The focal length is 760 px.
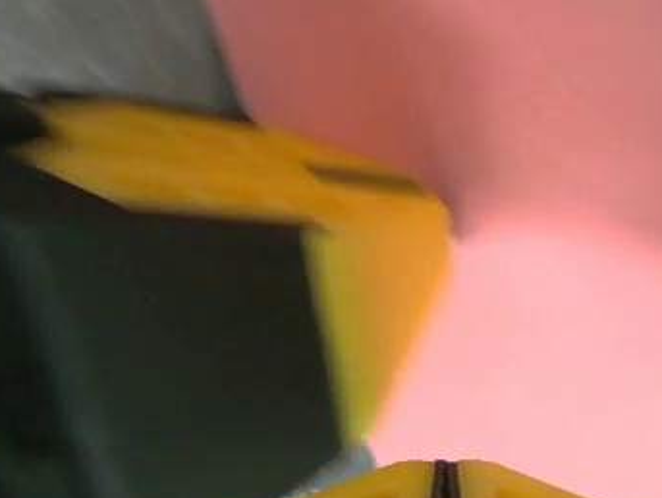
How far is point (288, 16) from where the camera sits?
0.144 meters

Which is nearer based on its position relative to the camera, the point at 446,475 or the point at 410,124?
the point at 446,475

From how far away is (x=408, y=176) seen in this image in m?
0.140

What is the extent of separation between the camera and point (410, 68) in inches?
5.24

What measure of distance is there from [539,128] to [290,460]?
0.214 feet

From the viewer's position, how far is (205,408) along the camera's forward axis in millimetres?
100

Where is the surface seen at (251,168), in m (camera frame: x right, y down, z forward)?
(-0.012, -0.013, 0.120)

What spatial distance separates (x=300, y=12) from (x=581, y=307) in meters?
0.076

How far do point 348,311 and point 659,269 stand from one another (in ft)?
0.178

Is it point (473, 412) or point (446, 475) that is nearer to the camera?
point (446, 475)

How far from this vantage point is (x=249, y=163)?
12.3cm

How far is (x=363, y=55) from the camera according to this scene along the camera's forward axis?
13.8 cm

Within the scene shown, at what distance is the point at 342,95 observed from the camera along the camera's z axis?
144 mm

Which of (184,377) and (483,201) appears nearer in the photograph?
(184,377)

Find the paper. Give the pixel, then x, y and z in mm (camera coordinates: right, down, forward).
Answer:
(593, 138), at (43, -18, 118)

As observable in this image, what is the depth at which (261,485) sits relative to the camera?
107mm

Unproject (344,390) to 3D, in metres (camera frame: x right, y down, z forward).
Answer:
(0.002, 0.019, 0.106)

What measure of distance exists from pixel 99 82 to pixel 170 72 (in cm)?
2.4
